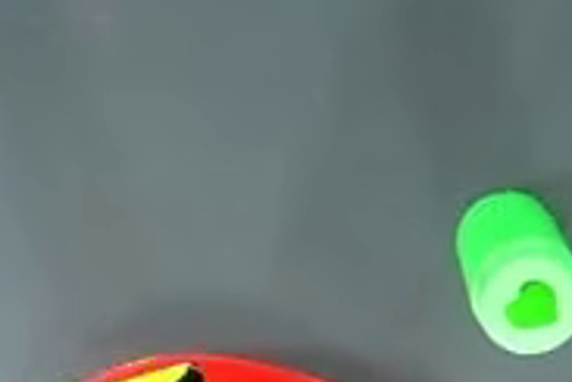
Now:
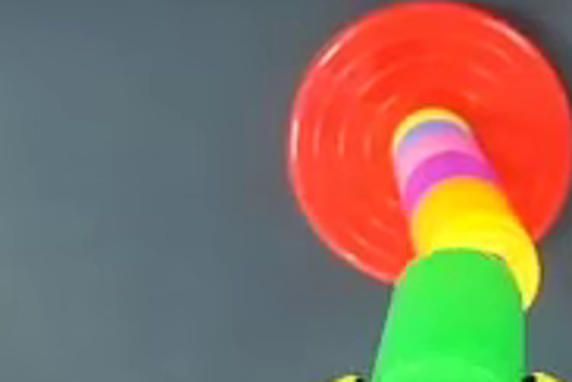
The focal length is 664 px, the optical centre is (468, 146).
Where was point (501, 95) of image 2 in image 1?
out of view
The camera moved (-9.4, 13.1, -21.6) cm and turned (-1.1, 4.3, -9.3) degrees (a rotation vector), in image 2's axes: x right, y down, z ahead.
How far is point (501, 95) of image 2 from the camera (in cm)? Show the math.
In image 1: out of view, so can't triangulate
Depth: about 38.1 cm
